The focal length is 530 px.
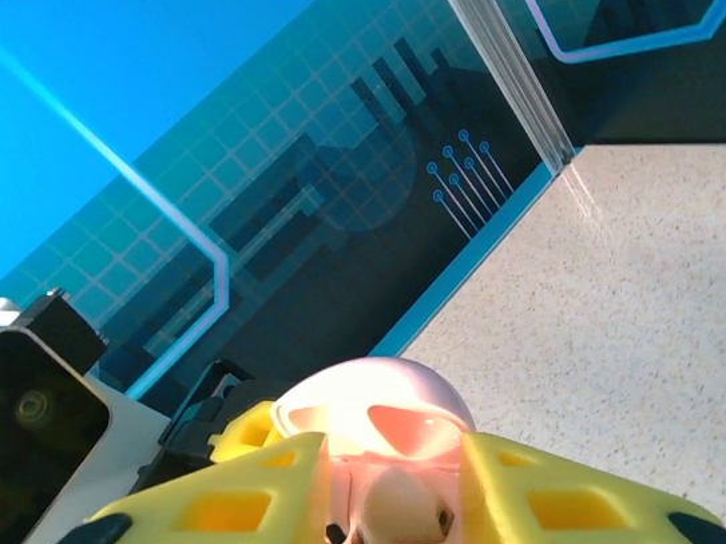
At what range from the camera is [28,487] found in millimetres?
131

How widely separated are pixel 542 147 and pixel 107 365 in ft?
2.332

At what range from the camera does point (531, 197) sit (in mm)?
814

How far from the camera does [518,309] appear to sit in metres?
0.644

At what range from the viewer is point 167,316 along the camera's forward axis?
665mm

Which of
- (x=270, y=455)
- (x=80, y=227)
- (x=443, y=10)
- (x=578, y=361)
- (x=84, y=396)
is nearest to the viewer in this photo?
(x=270, y=455)

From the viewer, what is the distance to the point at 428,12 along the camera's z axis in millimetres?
727

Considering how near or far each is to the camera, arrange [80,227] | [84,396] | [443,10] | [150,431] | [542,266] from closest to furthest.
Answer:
[84,396], [150,431], [80,227], [542,266], [443,10]

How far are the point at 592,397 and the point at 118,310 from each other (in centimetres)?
53.9

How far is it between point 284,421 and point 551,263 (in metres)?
0.605

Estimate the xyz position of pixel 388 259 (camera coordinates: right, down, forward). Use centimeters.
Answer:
(3.9, -1.8, 78.0)

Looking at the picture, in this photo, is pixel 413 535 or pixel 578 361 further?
pixel 578 361

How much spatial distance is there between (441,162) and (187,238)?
0.381 meters

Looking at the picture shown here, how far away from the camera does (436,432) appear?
97mm

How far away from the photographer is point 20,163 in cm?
56.9

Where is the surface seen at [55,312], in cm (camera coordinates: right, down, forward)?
(-8.4, 1.1, 14.7)

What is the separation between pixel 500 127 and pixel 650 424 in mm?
525

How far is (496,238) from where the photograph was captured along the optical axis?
0.792 m

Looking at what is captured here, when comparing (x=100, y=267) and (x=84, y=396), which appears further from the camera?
(x=100, y=267)

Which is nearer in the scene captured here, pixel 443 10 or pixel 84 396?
pixel 84 396

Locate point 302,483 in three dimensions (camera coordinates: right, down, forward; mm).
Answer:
(-8, 29, 73)

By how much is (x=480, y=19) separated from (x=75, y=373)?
0.755 metres

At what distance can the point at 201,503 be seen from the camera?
0.237ft
